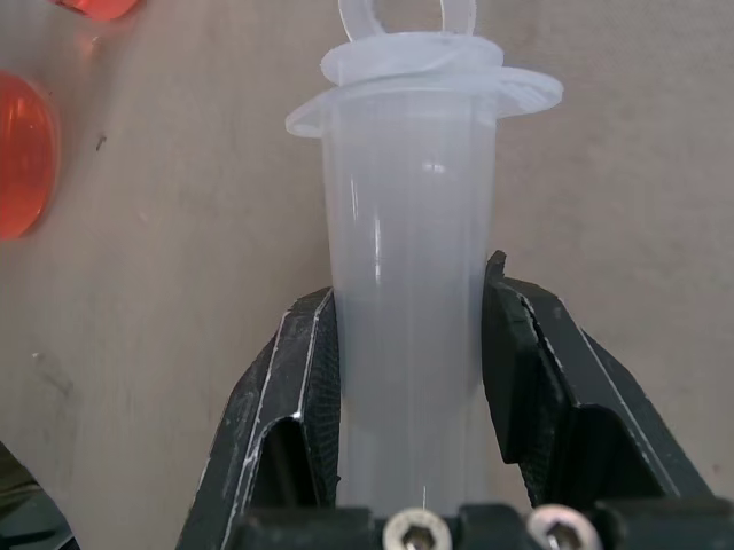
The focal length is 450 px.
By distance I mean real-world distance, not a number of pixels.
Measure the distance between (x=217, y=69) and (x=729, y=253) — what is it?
0.535ft

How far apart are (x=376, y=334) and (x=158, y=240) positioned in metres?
0.12

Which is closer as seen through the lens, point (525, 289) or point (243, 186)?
point (525, 289)

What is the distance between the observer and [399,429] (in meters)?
0.09

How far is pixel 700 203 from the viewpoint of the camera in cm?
9.4

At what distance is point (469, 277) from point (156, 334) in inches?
5.29

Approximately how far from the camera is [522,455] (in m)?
0.07

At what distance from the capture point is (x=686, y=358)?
0.309 feet

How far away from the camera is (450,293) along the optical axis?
0.08m

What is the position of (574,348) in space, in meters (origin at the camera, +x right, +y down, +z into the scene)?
(0.031, 0.011, 0.065)

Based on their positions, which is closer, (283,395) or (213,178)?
(283,395)

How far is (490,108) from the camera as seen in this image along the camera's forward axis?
0.265 ft

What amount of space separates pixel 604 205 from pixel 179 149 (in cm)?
14.7

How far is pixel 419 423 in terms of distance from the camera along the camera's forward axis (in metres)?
0.09

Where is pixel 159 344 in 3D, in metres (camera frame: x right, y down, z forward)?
(-0.076, 0.027, 0.172)

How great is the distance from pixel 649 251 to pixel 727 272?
14mm

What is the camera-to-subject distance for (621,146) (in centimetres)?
10.0

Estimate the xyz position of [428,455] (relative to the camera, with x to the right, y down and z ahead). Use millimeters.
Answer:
(14, 36, 90)

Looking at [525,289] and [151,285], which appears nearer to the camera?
[525,289]

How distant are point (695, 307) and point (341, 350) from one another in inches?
2.93

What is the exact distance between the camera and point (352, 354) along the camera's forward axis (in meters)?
0.09

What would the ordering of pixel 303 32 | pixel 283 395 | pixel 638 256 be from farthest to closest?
pixel 303 32 → pixel 638 256 → pixel 283 395

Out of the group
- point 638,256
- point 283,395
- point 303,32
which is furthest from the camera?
point 303,32
